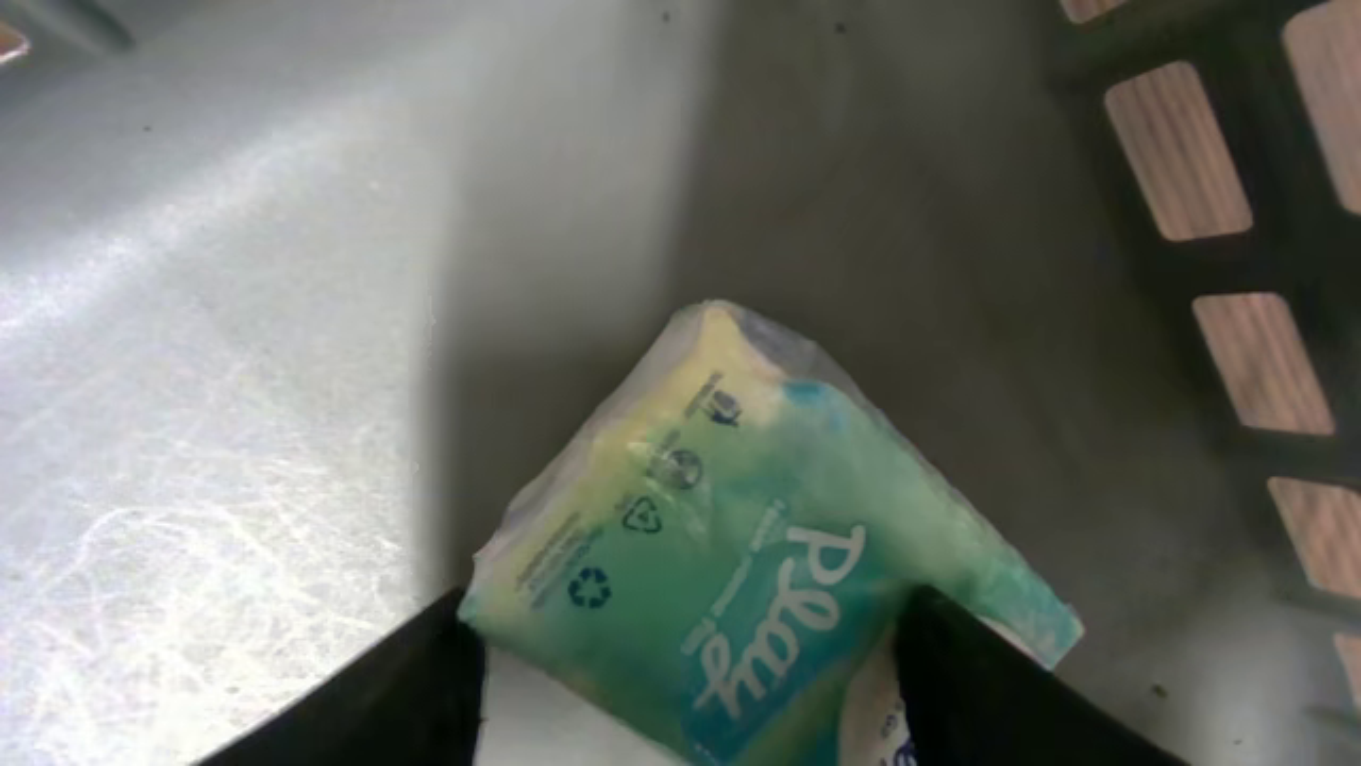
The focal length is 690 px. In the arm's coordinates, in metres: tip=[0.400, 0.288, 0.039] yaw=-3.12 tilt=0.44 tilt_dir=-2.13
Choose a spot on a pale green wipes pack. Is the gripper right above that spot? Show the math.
Pale green wipes pack: at (715, 545)
Going straight down, the gripper lands at: (678, 628)
Offset right in the image ≈ 0.000 m
Offset up in the image ≈ 0.017 m
Image right, in the arm's axes = (cos(yaw), sin(yaw)) = (cos(-3.12), sin(-3.12)) = (-1.000, -0.022)
Image up, in the arm's axes = (-sin(yaw), cos(yaw)) = (0.022, -1.000)
Move = offset right × image right + offset up × image up = 0.000 × (-1.000, -0.022) + 0.017 × (0.022, -1.000) = (0.000, -0.017) m
Goal = tip + move = (0.400, 0.288) + (0.000, -0.017) = (0.400, 0.271) m
Length of the move = √(0.000² + (-0.017)²) = 0.017 m
Lined up (within 0.02 m)? 0.017 < 0.02, so yes
